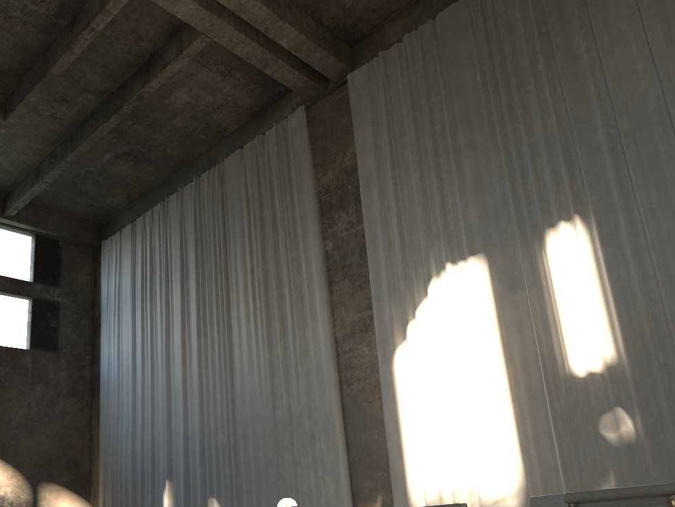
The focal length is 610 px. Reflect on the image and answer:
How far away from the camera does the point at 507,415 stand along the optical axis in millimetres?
7942

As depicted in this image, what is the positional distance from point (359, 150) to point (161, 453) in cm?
760

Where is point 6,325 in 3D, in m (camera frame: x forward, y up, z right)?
(38.23, -4.51, -20.92)

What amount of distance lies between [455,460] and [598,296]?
288 cm

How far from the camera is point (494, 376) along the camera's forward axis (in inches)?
324

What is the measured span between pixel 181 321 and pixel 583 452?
8925 millimetres

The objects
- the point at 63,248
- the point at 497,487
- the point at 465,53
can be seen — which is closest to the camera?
the point at 497,487

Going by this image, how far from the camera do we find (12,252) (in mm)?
40103

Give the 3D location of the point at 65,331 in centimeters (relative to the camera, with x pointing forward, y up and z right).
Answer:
(1571, -202, -706)

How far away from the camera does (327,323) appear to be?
10.5m

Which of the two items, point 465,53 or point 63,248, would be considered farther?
point 63,248

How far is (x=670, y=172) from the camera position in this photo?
748 centimetres

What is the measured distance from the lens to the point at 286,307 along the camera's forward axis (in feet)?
37.2

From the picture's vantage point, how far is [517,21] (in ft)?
31.3

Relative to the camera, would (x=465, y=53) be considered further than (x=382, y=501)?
Yes

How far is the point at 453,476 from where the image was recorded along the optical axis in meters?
8.14

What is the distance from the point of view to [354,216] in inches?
431

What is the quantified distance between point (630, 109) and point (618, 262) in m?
1.97

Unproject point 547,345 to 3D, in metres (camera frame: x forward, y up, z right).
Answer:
(7.92, -1.19, 2.74)

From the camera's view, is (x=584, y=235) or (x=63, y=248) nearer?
(x=584, y=235)

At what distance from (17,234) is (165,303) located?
104 ft

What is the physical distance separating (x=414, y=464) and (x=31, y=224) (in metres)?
12.0

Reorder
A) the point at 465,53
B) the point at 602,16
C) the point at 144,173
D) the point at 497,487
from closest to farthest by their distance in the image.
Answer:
the point at 497,487
the point at 602,16
the point at 465,53
the point at 144,173
